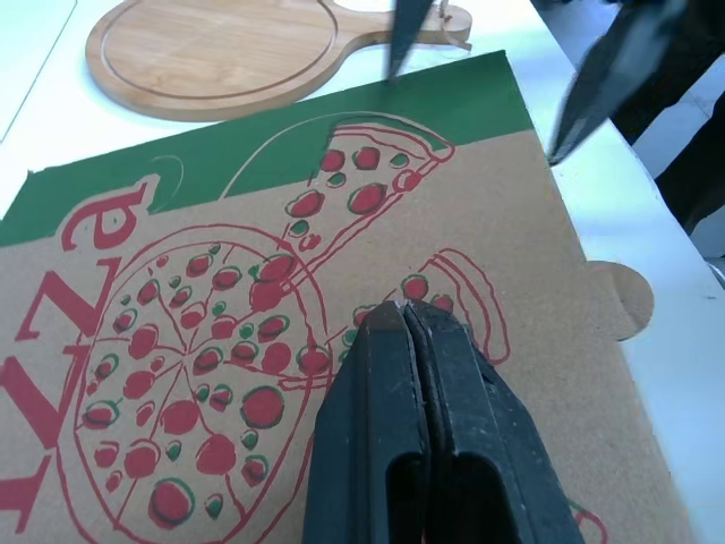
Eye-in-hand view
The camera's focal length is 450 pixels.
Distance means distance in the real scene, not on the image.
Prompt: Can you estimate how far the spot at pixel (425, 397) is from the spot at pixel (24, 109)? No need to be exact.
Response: About 32 cm.

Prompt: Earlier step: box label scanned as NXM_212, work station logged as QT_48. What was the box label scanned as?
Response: NXM_212

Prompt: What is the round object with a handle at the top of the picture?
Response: A cutting board

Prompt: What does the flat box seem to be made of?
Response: It seems to be made of cardboard.

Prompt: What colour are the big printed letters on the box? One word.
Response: Red

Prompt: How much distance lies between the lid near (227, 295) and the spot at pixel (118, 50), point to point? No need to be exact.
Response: About 26 cm.

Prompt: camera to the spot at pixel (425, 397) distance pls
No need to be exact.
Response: About 7 cm.

